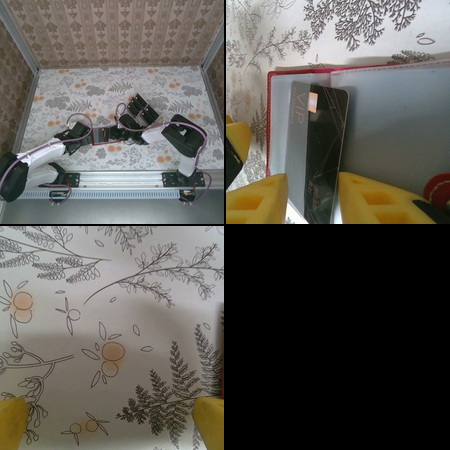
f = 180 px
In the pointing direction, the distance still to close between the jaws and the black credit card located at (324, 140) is 2 centimeters.
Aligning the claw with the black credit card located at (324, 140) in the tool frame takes 1 centimeter to the right and 1 centimeter up.
